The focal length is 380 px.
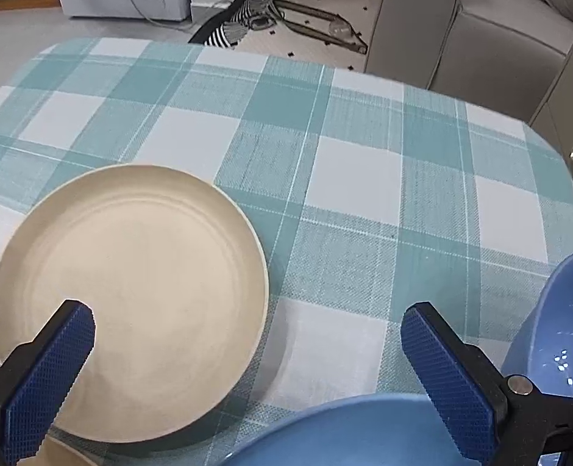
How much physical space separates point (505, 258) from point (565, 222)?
103mm

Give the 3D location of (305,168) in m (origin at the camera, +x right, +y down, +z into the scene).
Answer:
(0.016, -0.053, 0.306)

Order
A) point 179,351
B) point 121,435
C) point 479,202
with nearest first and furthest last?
point 121,435, point 179,351, point 479,202

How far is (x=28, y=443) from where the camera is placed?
0.199 ft

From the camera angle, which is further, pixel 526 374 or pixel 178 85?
pixel 178 85

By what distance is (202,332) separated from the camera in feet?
0.76

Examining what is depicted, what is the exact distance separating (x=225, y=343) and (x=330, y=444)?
9.4 cm

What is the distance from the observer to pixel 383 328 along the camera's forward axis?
24.3cm

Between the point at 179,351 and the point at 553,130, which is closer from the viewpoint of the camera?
the point at 179,351

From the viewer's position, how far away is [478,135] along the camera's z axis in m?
0.34

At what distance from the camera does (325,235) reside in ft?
0.90

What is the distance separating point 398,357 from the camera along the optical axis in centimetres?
23.4

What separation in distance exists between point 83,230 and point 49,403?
21.1cm

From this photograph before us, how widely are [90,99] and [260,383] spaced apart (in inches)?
12.76

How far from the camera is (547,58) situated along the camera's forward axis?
0.68 m

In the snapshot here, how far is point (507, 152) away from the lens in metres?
0.33

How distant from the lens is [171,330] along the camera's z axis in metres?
0.23

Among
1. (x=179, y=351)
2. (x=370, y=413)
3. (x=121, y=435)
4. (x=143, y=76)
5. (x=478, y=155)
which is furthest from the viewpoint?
(x=143, y=76)

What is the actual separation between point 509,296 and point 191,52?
0.40 meters

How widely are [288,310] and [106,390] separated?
132 mm

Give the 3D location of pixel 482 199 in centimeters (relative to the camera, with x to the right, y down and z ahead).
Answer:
(17.6, -2.7, 30.1)

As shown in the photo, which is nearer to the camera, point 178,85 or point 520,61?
point 178,85

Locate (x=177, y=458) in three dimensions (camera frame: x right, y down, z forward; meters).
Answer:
(-0.062, 0.140, 0.192)
